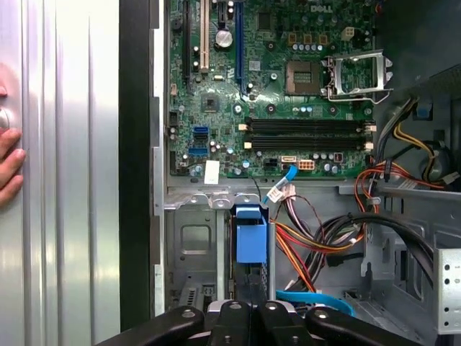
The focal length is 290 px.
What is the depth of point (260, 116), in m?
0.337
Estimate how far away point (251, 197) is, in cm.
19.5
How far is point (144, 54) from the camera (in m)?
0.176
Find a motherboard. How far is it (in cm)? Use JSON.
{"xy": [261, 102], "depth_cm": 33.7}
